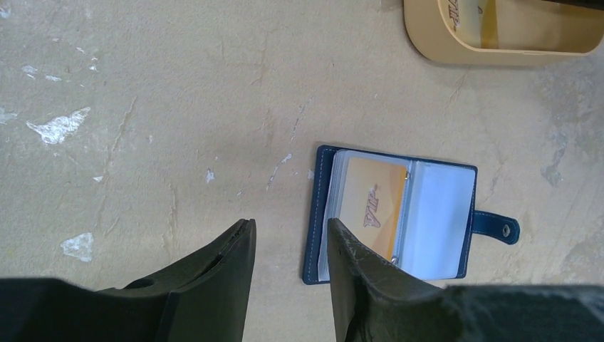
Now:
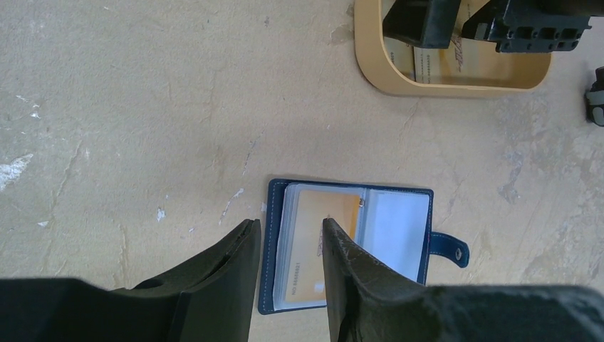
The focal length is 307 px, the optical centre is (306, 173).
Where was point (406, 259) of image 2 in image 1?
[451, 236]
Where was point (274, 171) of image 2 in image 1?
[322, 138]
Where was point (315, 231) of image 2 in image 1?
[361, 201]
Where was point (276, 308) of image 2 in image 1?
[320, 279]
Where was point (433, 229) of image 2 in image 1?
[476, 208]
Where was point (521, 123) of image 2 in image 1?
[566, 103]
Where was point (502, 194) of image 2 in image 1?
[545, 176]
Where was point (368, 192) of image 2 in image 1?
[414, 164]
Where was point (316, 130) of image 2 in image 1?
[364, 98]
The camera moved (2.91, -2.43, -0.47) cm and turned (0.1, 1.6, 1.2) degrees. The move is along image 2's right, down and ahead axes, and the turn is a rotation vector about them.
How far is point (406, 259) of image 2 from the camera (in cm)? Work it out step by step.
Match in image 1: (451, 236)
Lens distortion: small
Without the rotation = (451, 236) rotated by (-0.1, -1.6, -1.2) degrees = (442, 233)
Shift in x = 442 - 406 = 36 px
Pixels from centre = 442 - 306 = 136 px
Depth = (focal length * move right - pixels from centre * move ahead) / shift = (307 * 2.91 - 136 * (-0.47)) / 36 = (893.37 - (-63.92)) / 36 = 957.29 / 36 = 26.6 cm
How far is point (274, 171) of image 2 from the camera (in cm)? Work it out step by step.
Match in image 1: (322, 138)
Lens distortion: small
Without the rotation = (322, 138) rotated by (-0.1, -1.6, -1.2) degrees = (313, 138)
Shift in x = 313 - 274 = 39 px
Pixels from centre = 313 - 306 = 7 px
Depth = (focal length * move right - pixels from centre * move ahead) / shift = (307 * 2.91 - 7 * (-0.47)) / 39 = (893.37 - (-3.29)) / 39 = 896.66 / 39 = 23.0 cm
